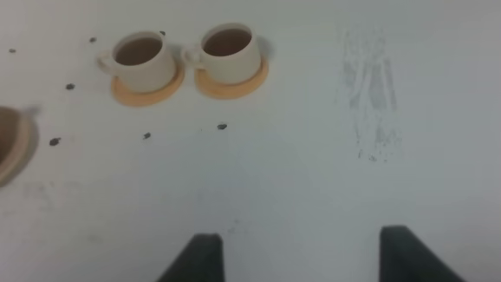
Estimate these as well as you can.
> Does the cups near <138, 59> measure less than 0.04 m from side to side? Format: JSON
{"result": false}
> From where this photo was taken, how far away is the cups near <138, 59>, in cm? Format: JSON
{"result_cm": 51.9}
